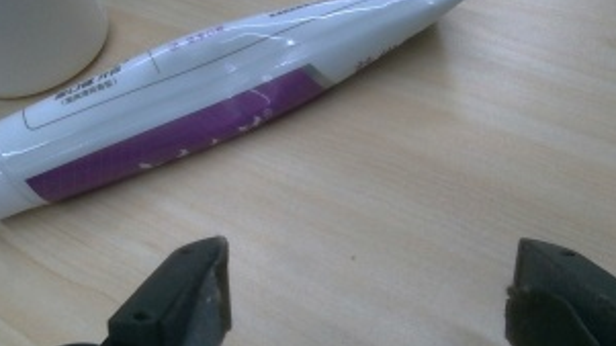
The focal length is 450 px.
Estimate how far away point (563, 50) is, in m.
0.174
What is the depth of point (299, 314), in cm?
13.1
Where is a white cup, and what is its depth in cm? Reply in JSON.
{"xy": [15, 39], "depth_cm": 16.6}
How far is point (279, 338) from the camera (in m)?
0.128
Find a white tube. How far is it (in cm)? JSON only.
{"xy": [201, 89], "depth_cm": 15.0}
